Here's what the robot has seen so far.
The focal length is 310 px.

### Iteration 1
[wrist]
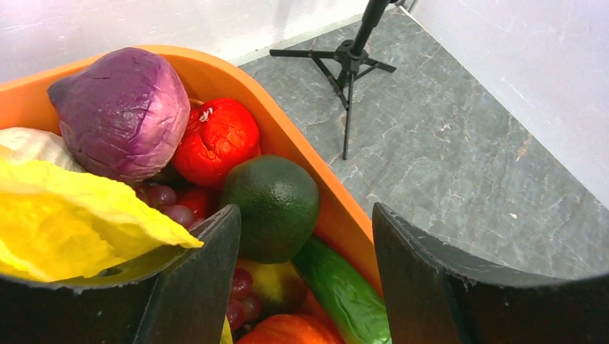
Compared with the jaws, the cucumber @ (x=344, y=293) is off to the right.
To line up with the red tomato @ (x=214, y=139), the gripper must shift left.
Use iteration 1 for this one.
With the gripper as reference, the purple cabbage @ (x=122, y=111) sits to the left.

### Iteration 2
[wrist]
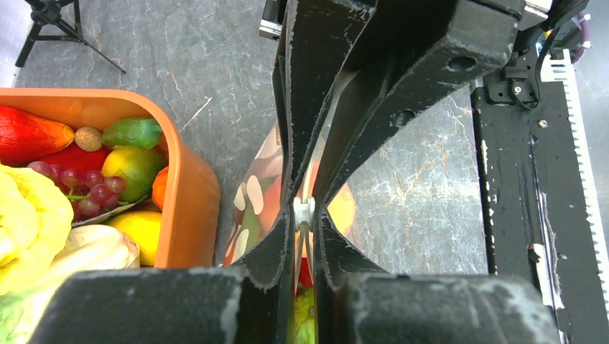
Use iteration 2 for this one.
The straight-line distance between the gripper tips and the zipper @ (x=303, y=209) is 1.7 centimeters.

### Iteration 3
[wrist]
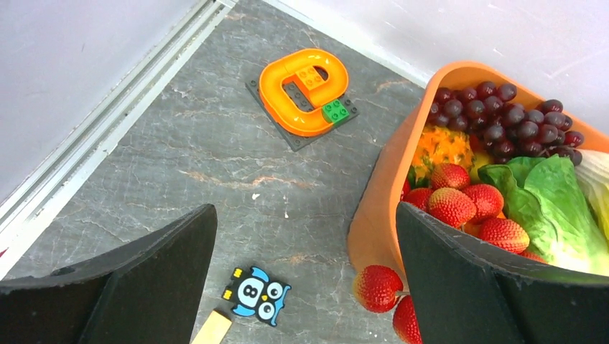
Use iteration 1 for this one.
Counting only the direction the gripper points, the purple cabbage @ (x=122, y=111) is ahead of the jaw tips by 3.0 centimeters.
